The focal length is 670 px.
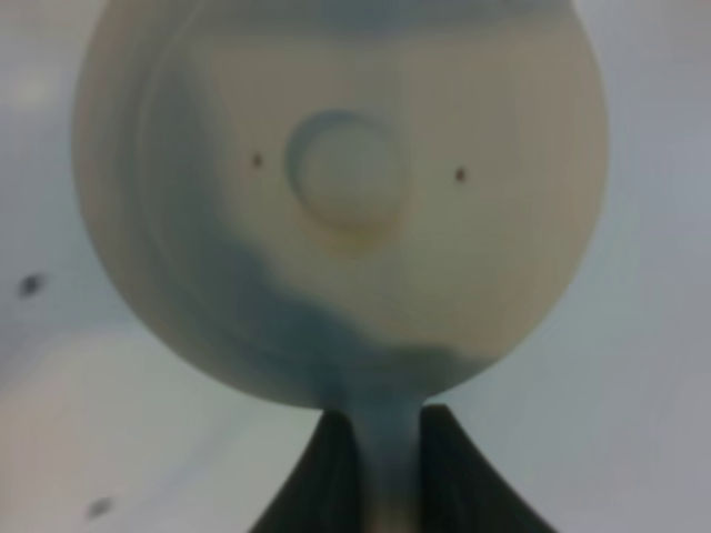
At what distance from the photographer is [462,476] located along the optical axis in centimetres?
9.1

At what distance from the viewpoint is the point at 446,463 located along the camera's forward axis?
0.095 m

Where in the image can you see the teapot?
[344,200]

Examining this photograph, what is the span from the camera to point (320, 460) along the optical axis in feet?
0.317

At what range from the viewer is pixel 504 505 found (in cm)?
8.4
